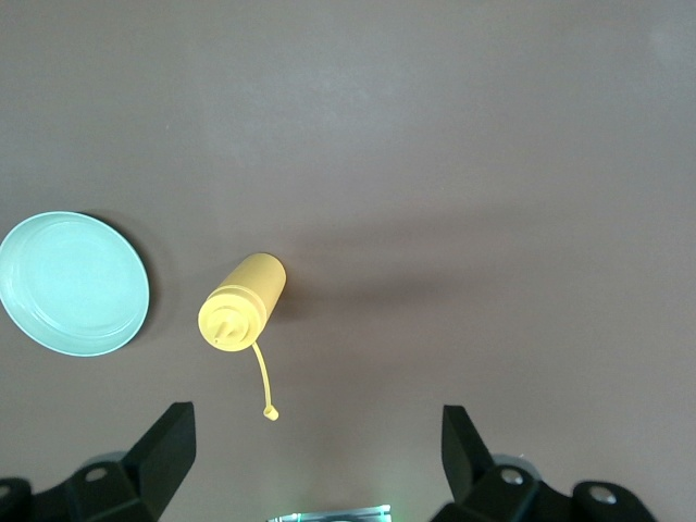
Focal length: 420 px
Estimate the real-world distance between the mustard bottle seen at (243, 303) and the green plate seen at (72, 283). Use a full sentence.
Answer: distance from the mustard bottle seen at (243, 303) to the green plate seen at (72, 283) is roughly 0.317 metres
What depth would a depth sensor at the camera report for the green plate seen at (72, 283)? Use a full sentence.
Answer: The camera sees the green plate seen at (72, 283) at a depth of 0.567 metres.
How far is the point at (583, 26) to the point at (86, 251)? Use a full sentence.
Answer: From the point at (583, 26) to the point at (86, 251) it is 0.682 metres.
Estimate how far from the lens the mustard bottle seen at (243, 303) is. Use a full sentence.
Answer: The mustard bottle seen at (243, 303) appears at a camera distance of 0.408 metres.
Need depth of the point at (399, 146) from the camera. Use a full sentence.
Answer: The estimated depth of the point at (399, 146) from the camera is 0.526 metres.
How far away from the viewer does the point at (86, 251) sit? Use a full sentence.
Answer: The distance between the lens and the point at (86, 251) is 0.555 metres.
What's farther from the viewpoint: the point at (472, 357) or the point at (483, 50)? Use a full sentence.
Answer: Ranking the point at (472, 357) and the point at (483, 50) by depth, the farther comes out as the point at (472, 357).
